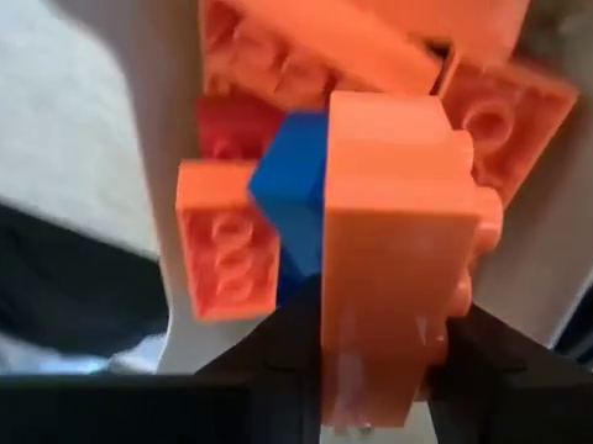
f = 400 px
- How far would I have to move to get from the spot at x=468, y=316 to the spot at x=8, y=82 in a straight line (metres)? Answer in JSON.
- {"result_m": 0.228}
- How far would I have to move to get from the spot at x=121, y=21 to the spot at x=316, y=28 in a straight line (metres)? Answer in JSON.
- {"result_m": 0.056}
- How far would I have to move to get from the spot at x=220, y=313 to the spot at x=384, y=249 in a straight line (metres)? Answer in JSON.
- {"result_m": 0.107}
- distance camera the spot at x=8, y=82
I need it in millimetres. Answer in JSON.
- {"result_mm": 202}
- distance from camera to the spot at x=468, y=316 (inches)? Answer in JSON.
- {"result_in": 2.9}
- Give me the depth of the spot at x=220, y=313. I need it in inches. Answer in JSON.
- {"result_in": 6.2}
